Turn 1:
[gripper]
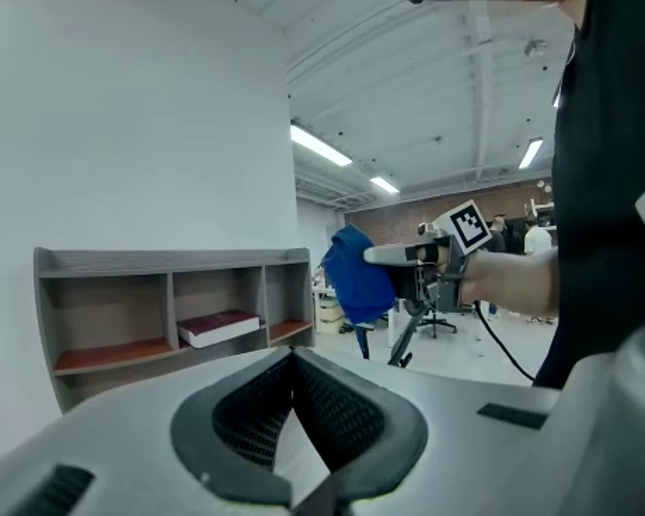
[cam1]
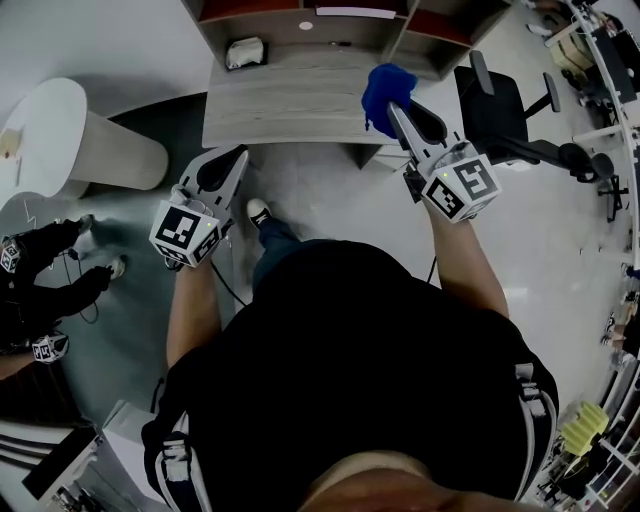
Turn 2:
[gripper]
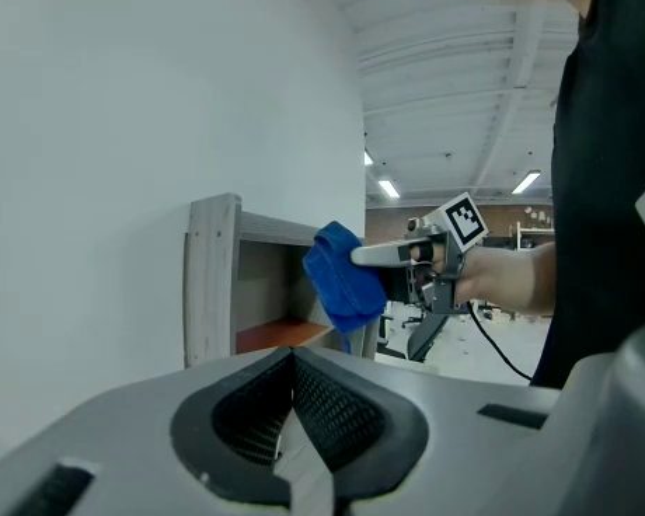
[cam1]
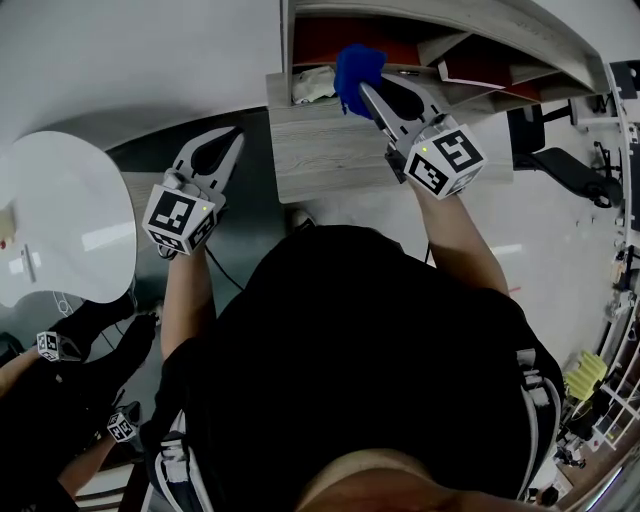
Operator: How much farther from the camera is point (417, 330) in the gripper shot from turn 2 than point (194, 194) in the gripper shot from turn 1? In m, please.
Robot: 0.96 m
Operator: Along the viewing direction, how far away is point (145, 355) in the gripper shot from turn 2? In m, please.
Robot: 0.26 m
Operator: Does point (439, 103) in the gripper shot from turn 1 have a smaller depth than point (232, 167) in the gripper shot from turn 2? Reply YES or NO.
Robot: NO
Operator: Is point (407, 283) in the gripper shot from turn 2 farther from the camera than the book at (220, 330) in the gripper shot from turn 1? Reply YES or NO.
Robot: NO
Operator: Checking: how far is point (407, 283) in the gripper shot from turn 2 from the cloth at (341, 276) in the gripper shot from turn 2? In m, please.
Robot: 0.10 m
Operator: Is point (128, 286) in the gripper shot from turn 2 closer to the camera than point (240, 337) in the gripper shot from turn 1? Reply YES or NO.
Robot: YES
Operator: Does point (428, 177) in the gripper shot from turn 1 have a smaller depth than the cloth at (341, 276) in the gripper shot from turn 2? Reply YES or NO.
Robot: NO
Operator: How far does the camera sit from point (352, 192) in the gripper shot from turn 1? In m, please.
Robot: 4.52 m
